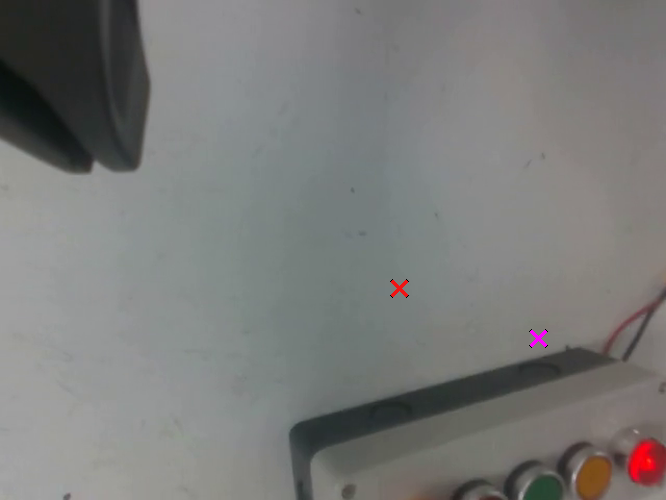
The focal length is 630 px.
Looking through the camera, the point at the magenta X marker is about 0.398 meters away.
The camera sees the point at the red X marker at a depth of 0.353 meters.
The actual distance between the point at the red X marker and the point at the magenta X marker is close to 0.108 meters.
